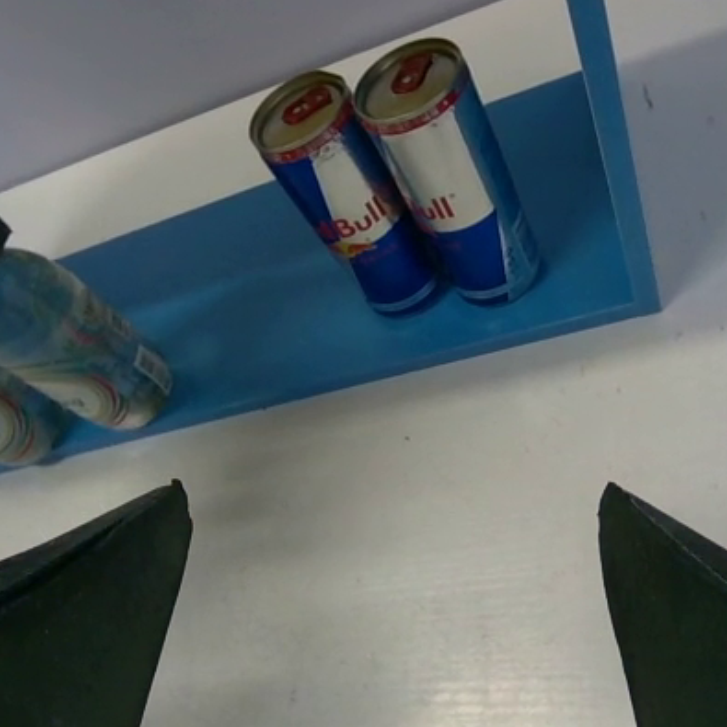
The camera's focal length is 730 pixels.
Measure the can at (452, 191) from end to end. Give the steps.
Physical span ≈ 13.6 cm
Edge pixels: (396, 48), (497, 303)
Span in pixels = √((497 - 396)² + (303 - 48)²) = 274 px
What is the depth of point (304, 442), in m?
0.423
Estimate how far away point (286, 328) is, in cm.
46.1
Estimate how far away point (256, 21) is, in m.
0.598
